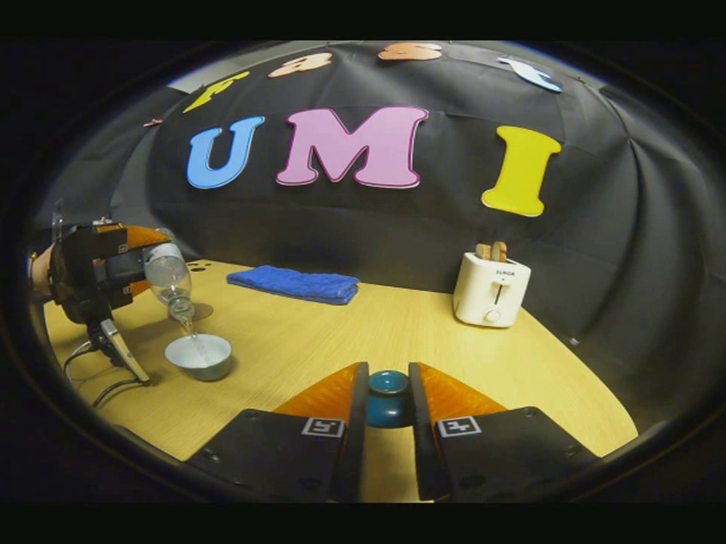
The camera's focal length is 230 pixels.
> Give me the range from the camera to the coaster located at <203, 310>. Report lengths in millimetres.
Roughly 362 millimetres from the viewpoint.
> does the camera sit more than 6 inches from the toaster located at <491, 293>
Yes.
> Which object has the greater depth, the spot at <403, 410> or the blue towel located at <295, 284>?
Farther: the blue towel located at <295, 284>
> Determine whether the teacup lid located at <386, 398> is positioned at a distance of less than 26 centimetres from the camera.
Yes.
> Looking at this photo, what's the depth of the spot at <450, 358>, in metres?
It's about 0.290 metres away.
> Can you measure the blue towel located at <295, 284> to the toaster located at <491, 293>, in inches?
Looks like 16.9 inches.
